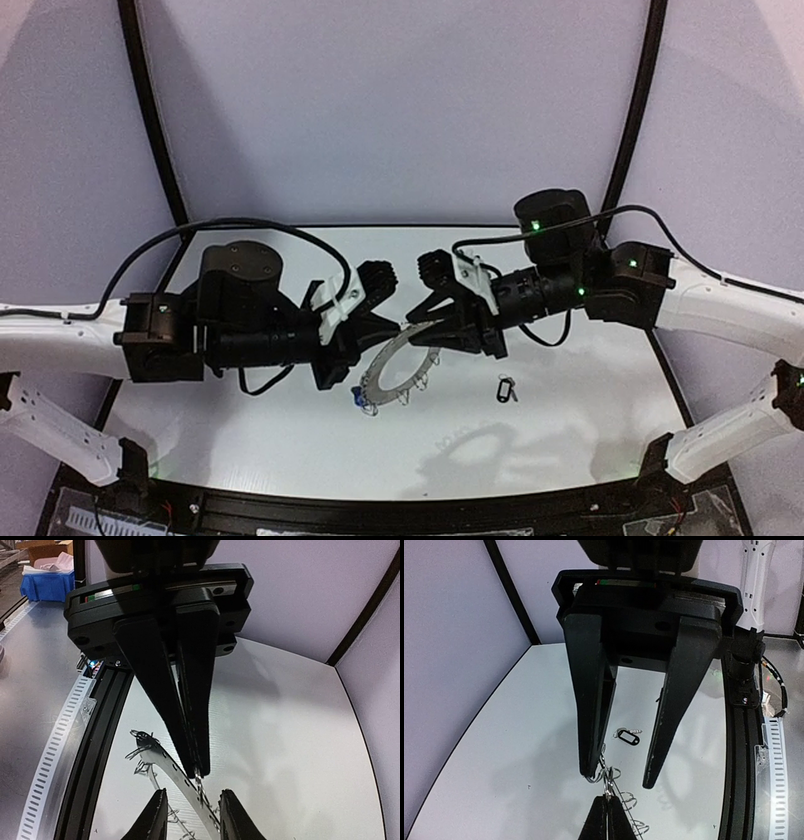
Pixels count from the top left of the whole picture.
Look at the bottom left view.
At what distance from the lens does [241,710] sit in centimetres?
49.3

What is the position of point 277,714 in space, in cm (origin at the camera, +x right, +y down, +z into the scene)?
(20.9, 6.0, 51.0)

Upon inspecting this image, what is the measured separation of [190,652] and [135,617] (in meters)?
0.03

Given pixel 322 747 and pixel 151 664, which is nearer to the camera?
pixel 151 664

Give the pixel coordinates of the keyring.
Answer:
[165,763]

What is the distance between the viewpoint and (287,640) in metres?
0.73

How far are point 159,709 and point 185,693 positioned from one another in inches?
0.51

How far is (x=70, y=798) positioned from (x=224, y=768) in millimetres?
288

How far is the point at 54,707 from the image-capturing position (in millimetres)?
387

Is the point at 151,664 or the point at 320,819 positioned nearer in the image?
the point at 151,664

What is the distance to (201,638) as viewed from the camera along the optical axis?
90mm

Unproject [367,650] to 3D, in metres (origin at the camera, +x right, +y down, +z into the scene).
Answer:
(0.630, -0.146, 0.594)

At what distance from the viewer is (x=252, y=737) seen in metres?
0.45

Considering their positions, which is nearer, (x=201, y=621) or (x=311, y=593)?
(x=201, y=621)

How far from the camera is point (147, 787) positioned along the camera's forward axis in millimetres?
336

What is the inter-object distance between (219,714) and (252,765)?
135mm

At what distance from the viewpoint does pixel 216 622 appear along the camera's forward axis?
90 millimetres

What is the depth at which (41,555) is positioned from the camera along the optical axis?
0.57 meters
